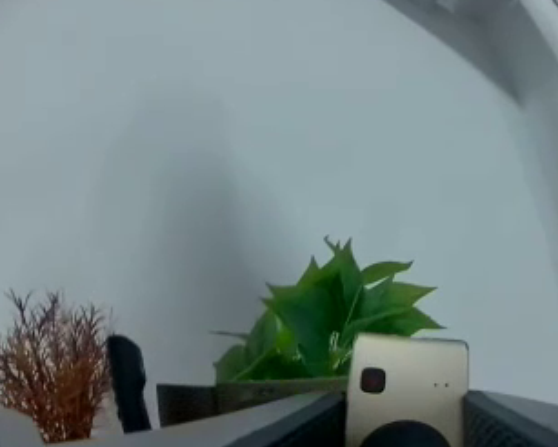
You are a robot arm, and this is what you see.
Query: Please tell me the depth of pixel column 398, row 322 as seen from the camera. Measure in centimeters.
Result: 24.8 centimeters
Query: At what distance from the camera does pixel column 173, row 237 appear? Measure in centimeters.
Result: 47.8 centimeters
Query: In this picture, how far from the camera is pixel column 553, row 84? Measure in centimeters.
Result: 53.3 centimeters
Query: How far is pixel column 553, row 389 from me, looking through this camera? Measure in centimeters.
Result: 36.4 centimeters
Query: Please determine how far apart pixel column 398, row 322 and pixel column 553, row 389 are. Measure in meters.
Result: 0.608 meters
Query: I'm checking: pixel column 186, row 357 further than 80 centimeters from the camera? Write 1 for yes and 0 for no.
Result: 0
